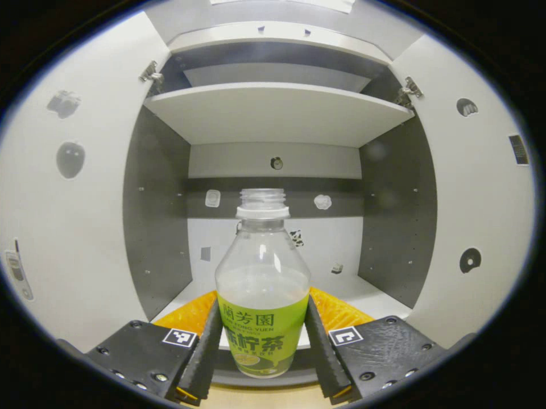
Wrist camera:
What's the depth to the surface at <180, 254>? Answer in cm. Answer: Maybe 37.7 centimeters.
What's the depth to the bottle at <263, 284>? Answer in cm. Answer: Maybe 8.5 centimeters.
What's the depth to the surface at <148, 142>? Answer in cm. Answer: Maybe 23.6 centimeters.
